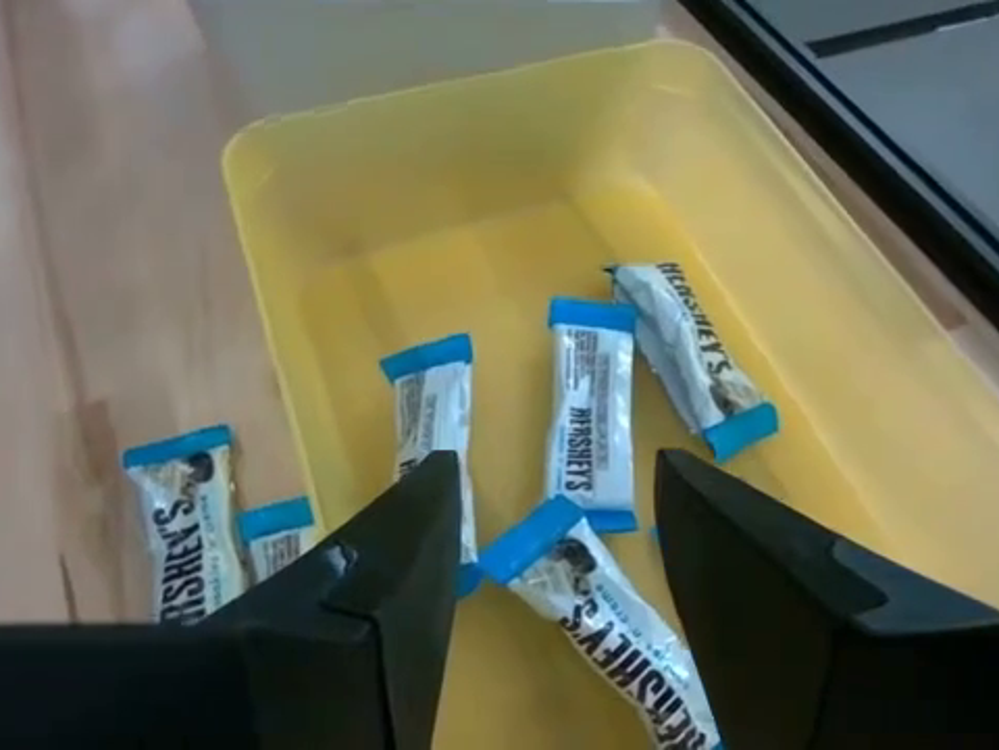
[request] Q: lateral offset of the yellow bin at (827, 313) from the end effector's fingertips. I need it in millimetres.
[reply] Roughly 103 millimetres right.
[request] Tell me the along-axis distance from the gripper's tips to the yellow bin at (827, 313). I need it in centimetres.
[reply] Approx. 14 centimetres.
